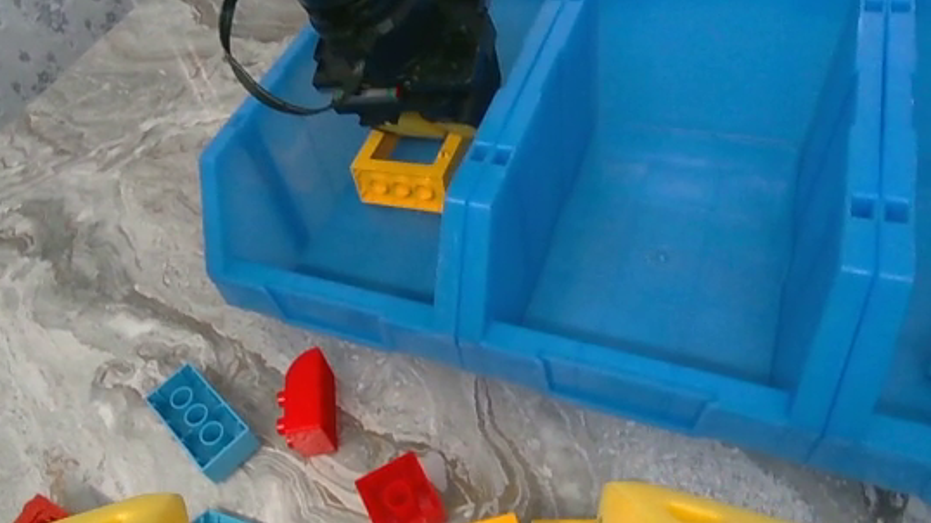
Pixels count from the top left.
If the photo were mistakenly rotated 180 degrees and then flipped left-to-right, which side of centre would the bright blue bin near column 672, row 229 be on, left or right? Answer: right
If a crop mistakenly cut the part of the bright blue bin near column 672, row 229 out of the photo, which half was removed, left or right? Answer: right
